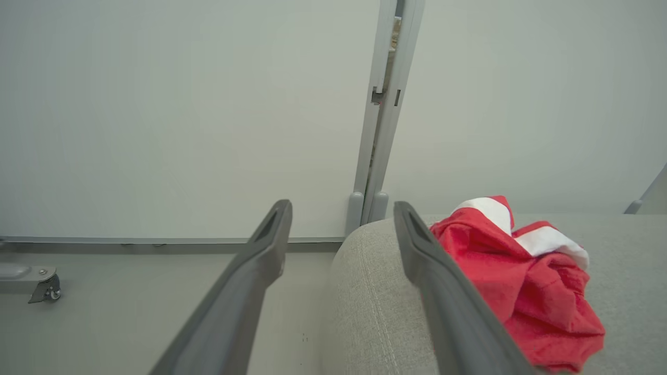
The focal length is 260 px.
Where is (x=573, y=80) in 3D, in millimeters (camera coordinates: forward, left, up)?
(558, -546, 288)

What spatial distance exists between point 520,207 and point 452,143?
1.147 feet

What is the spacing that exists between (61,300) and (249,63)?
0.724 meters

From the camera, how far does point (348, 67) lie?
1.706 ft

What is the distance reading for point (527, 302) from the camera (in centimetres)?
21.2

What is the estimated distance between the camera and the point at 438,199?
73.1cm

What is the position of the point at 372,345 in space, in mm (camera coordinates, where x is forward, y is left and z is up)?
(266, -39, -147)

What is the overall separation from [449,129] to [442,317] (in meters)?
0.642

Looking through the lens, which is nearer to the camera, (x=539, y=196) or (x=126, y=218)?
(x=126, y=218)

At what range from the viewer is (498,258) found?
0.228 meters

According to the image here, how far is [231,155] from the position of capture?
1.935 feet

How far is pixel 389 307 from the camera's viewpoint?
28.5 centimetres

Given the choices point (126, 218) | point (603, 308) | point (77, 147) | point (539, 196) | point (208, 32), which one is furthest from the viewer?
point (539, 196)

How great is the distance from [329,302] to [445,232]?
0.239m

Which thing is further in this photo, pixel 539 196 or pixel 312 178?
pixel 539 196

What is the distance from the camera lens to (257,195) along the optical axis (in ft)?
2.146

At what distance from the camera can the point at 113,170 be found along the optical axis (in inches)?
22.43

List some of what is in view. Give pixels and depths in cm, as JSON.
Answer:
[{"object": "upright grey post", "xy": [382, 110], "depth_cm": 58.1}]
